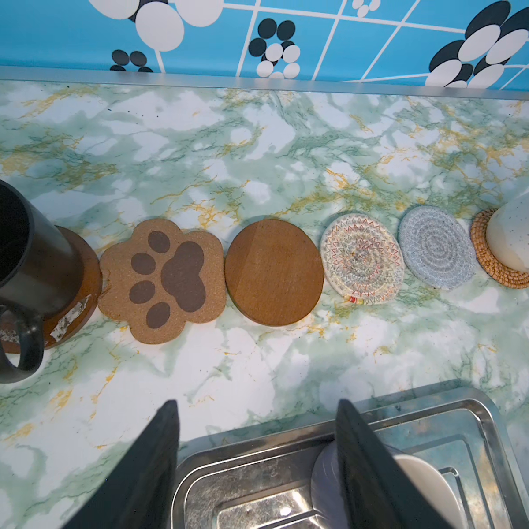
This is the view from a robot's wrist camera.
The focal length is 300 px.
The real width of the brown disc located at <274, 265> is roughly 0.109 m.
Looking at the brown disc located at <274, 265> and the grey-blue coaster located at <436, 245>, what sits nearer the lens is the brown disc.
